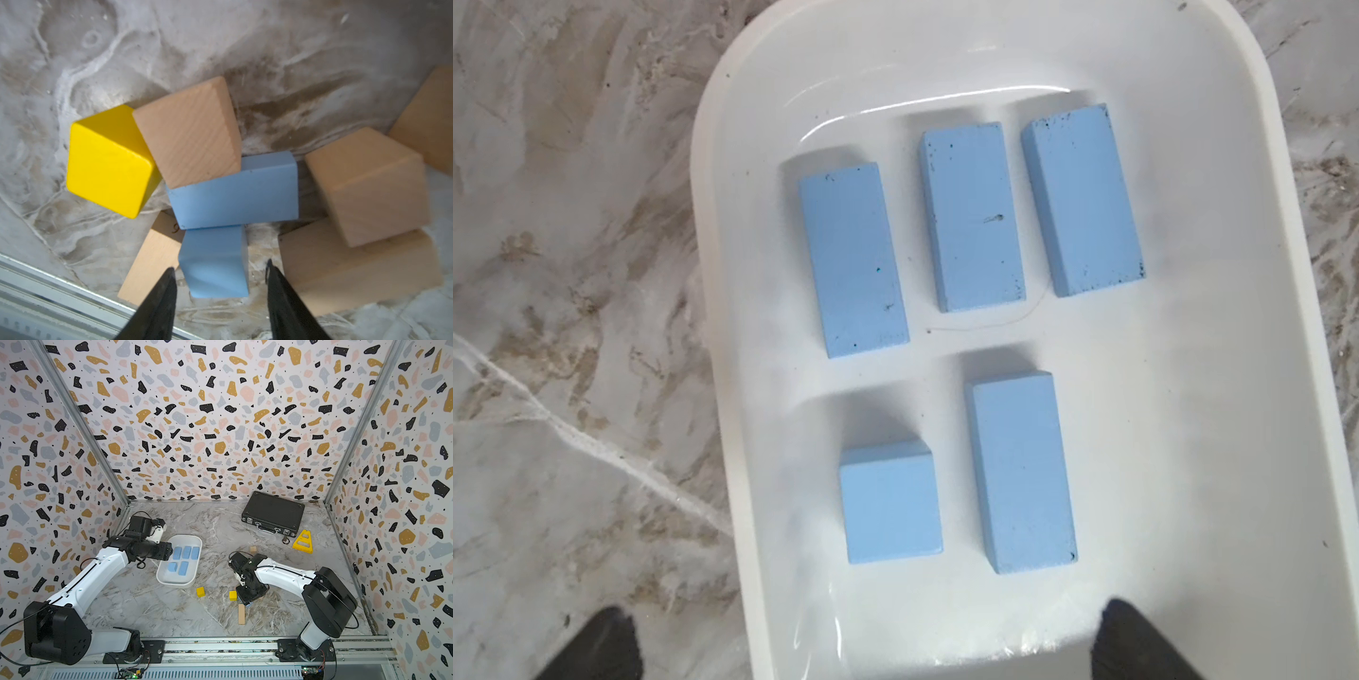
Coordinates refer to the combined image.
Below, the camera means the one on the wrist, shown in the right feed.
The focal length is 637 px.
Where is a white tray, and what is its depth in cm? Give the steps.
Location: (1297, 372)
Edges: (723, 443), (1328, 365)
Size in pixels = sqrt((1328 - 723)^2 + (443 - 365)^2) = 610 px
Actual size: about 16.3 cm
Distance = focal length * actual size / size in pixels = 637 * 16.3 / 610 = 17.0 cm
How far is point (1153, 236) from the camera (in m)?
0.232
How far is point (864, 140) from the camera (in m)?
0.236
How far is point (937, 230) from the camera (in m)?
0.221
